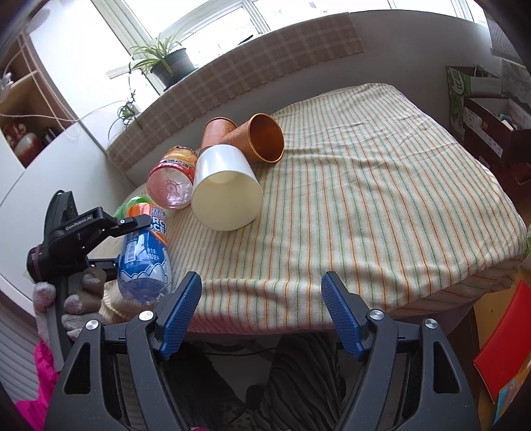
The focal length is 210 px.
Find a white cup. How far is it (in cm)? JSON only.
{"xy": [227, 196], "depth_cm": 20.0}
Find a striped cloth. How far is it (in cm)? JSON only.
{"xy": [373, 196], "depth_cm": 16.7}
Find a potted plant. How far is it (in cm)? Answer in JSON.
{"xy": [168, 63], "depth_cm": 46.5}
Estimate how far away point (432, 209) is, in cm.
12.6
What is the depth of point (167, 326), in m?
0.067
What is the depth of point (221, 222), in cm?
21.8
